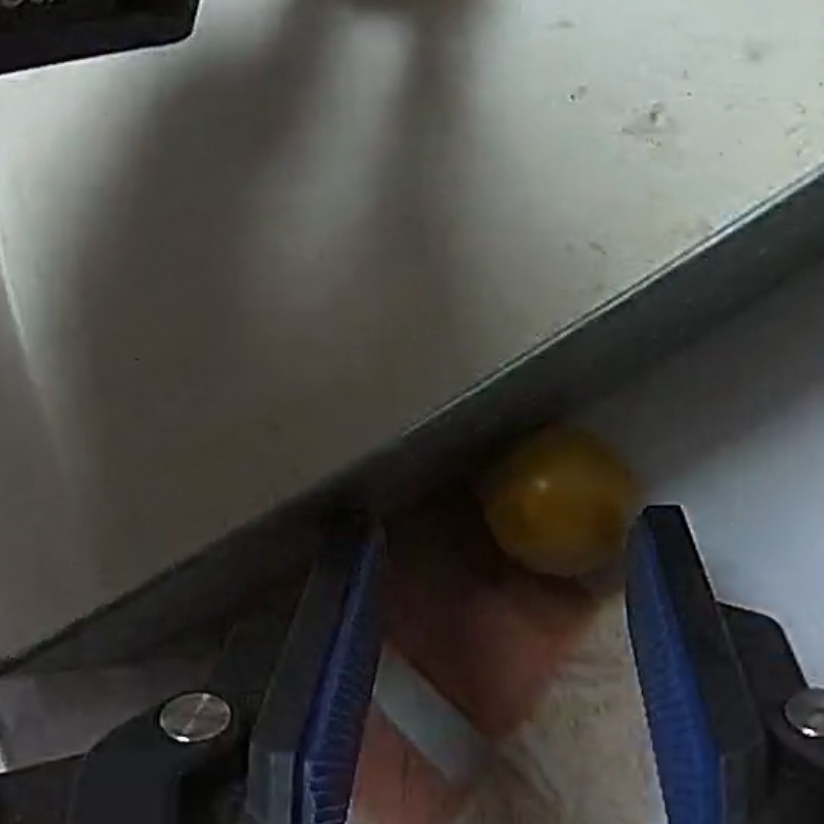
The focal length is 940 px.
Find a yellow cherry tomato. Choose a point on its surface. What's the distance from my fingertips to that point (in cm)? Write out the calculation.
Where the fingertips would meet: at (509, 560), depth: about 12.9 cm
Yellow cherry tomato: at (562, 497), depth: about 12.9 cm
Ahead = object depth - fingertip depth = 12.9 - 12.9 = 0.0 cm
Right of the fingertips: about 0.7 cm
Down from the fingertips: about -0.9 cm
Total distance = sqrt(ahead^2 + right^2 + down^2) = sqrt(0.0^2 + 0.7^2 + (-0.9)^2) = 1.1 cm
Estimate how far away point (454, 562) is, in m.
0.145
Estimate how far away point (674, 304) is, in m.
0.123
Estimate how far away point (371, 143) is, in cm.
16.2
